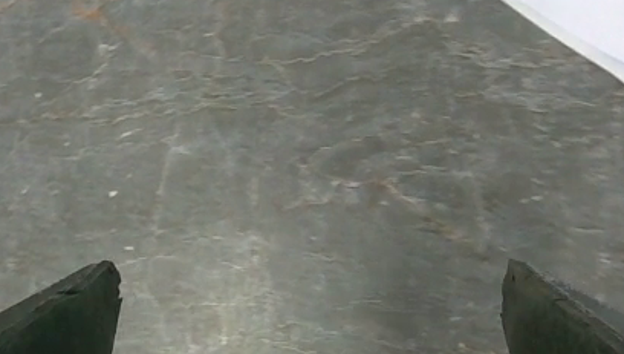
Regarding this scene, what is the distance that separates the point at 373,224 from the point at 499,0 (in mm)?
106

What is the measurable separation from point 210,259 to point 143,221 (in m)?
0.04

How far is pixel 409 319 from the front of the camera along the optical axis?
0.855 ft

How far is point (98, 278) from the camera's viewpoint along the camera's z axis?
136mm

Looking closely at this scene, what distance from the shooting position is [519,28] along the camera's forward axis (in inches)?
10.71

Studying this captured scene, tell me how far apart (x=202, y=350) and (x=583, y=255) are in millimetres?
158

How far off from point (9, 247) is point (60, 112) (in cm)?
6.6

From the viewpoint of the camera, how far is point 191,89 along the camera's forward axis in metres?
0.30

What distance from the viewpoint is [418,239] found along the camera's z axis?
0.870 feet

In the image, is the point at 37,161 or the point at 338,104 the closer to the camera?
the point at 338,104

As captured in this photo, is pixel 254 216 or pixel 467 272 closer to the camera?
pixel 467 272

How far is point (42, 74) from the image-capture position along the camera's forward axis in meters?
0.31

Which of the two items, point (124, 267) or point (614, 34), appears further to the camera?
point (124, 267)

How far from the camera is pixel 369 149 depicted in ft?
0.91

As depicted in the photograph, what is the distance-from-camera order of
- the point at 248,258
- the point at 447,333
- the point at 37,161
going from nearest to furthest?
1. the point at 447,333
2. the point at 248,258
3. the point at 37,161

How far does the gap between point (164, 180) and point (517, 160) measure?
0.15 metres

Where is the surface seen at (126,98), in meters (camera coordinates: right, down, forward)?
(-0.085, -0.035, 0.302)

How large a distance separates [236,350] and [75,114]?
0.13 m

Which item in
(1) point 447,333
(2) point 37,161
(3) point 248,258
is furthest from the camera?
(2) point 37,161

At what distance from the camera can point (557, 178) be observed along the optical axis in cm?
25.9

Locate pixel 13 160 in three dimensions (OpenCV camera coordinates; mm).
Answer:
(-140, -8, 308)

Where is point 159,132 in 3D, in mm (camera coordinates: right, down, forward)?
(-68, -20, 296)

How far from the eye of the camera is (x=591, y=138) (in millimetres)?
259
